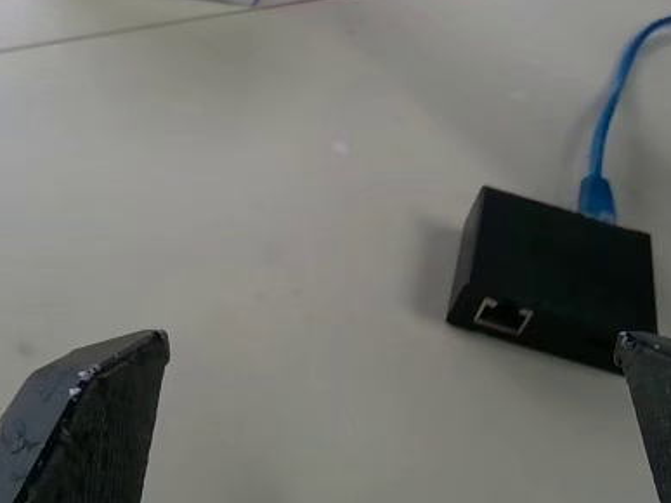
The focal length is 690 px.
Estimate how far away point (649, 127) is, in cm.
26.2
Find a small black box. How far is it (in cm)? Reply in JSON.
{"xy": [552, 280], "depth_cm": 17.6}
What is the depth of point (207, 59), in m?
0.237
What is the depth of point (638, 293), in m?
0.180
